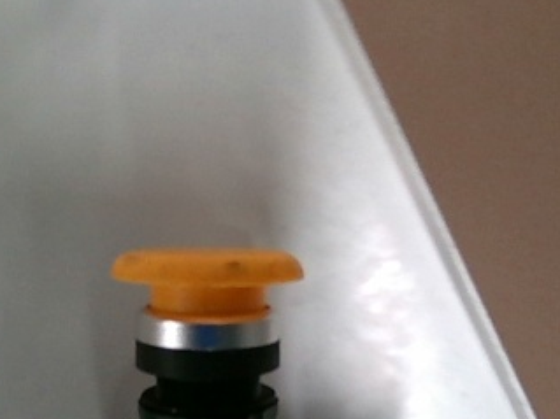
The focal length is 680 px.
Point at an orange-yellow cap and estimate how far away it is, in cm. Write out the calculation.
Location: (199, 284)
Edge pixels: (207, 249), (207, 323)
Span in the image = 323 − 249 = 74 px
Real span ≈ 1.5 cm
Distance = focal length × real span / span in the image = 680 × 1.5 / 74 = 13.8 cm
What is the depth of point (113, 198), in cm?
17.0
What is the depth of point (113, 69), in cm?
16.9
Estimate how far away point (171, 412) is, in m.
0.13
